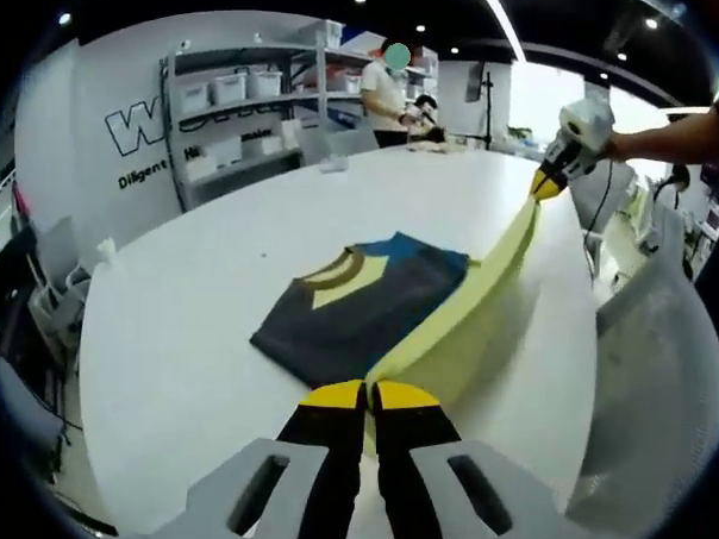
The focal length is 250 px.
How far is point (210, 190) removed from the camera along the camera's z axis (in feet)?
6.953

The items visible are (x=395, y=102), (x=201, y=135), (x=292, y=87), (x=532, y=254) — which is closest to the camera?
(x=532, y=254)

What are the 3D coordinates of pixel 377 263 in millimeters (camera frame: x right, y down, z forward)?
(31, -10, 425)

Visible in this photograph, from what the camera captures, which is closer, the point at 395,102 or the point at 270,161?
the point at 395,102

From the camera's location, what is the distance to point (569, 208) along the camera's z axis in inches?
25.92

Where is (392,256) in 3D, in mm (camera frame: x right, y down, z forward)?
(57, -23, 439)

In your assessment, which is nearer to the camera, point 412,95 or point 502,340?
point 502,340

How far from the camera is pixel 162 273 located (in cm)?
45.4

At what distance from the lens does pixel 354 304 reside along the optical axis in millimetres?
347

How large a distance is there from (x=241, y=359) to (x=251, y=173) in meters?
2.647

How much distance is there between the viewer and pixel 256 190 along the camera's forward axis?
892mm

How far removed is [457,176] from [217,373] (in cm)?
101.0

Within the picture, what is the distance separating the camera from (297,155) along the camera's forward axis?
108.52 inches

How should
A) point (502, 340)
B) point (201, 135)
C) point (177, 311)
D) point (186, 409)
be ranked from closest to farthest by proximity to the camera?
point (186, 409) → point (502, 340) → point (177, 311) → point (201, 135)

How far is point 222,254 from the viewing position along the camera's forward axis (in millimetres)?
499

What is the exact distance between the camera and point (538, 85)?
3.113m

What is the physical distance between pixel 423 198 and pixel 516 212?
27.9 cm

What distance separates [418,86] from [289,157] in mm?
2450

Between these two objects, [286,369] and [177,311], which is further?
[177,311]

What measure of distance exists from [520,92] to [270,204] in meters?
5.724

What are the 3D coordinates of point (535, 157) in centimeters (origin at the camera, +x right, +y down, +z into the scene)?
(218.9, -141.3, 238.6)

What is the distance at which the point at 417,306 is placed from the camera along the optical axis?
0.333 metres

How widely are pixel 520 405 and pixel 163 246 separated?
84.6 cm
